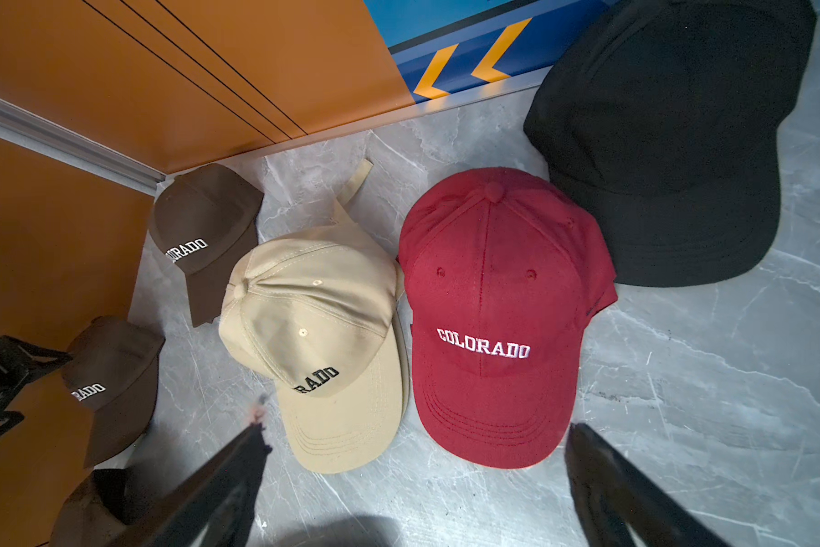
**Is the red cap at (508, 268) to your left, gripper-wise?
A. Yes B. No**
B.

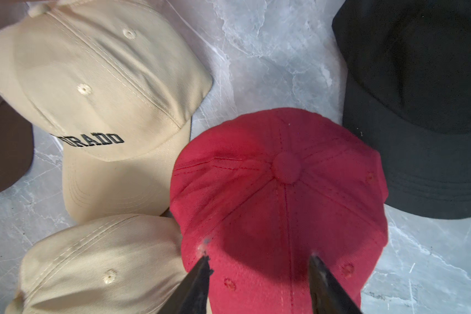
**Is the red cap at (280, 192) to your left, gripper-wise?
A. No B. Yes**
A.

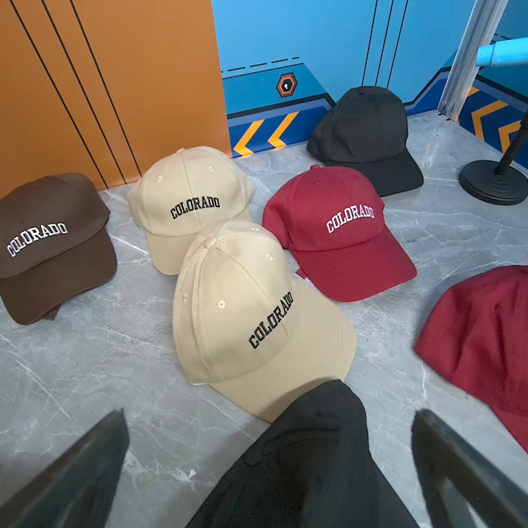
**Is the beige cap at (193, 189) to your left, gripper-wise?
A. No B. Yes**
B.

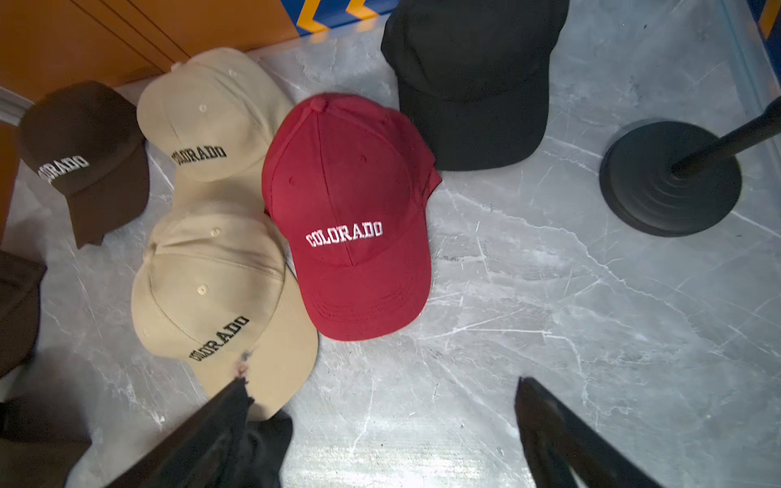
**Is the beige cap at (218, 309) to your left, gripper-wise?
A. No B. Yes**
B.

